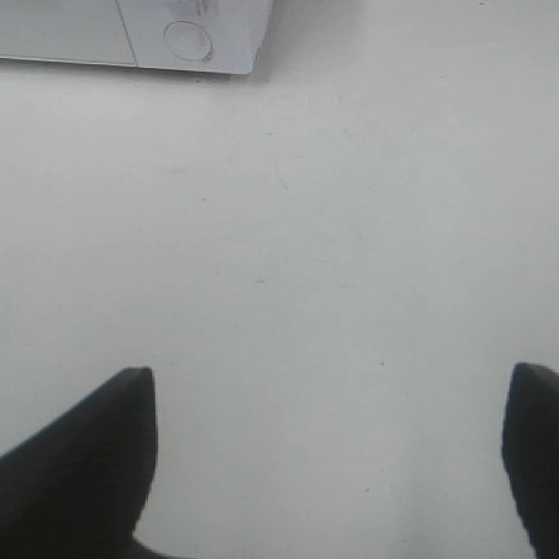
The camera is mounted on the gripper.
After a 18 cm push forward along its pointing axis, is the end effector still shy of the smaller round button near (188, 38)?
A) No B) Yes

B)

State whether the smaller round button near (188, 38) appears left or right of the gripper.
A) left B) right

A)

